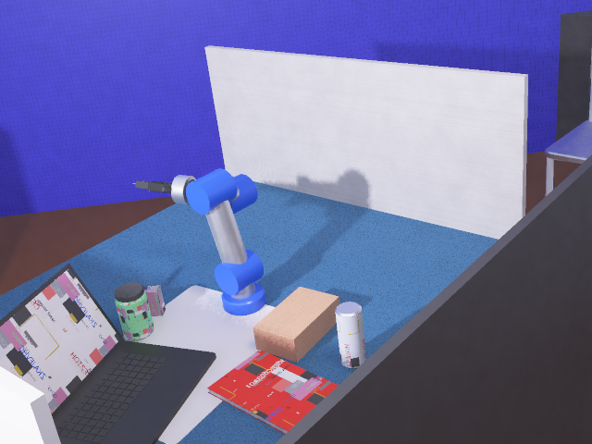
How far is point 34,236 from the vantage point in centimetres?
394.4

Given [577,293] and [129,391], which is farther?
[577,293]

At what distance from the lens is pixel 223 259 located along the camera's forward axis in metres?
1.75

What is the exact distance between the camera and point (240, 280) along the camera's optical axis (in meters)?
1.73

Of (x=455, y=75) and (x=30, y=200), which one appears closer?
(x=455, y=75)

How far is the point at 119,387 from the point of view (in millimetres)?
1564

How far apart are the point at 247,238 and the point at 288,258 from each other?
18.4 centimetres

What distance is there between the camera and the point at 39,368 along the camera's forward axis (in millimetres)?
1513

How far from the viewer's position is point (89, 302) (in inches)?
65.95

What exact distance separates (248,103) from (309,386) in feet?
3.68

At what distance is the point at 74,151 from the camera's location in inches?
160.30

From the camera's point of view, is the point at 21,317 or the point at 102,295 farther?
the point at 102,295

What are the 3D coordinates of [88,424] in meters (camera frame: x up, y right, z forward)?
(-0.392, -0.403, 1.471)

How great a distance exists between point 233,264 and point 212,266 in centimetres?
28.0

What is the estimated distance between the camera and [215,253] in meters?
2.07

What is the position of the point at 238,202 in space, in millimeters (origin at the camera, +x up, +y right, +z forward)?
(47, -135, 1777)

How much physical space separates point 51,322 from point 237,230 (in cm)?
44.9
